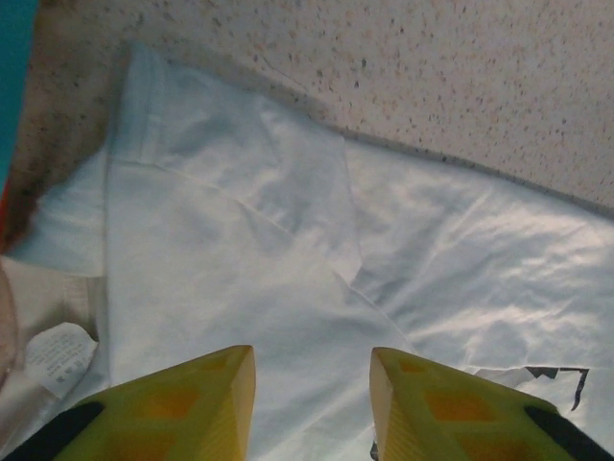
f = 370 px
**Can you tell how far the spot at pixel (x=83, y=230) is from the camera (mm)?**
around 156mm

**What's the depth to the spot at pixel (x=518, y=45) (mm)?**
around 236mm

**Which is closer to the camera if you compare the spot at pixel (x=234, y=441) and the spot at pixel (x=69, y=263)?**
the spot at pixel (x=234, y=441)

